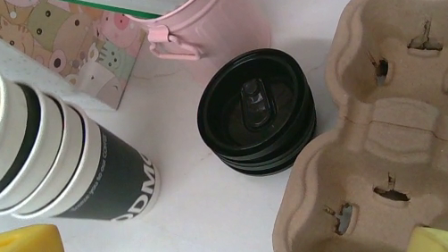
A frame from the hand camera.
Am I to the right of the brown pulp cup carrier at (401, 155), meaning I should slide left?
No
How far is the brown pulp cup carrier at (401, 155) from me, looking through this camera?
~7.6 inches
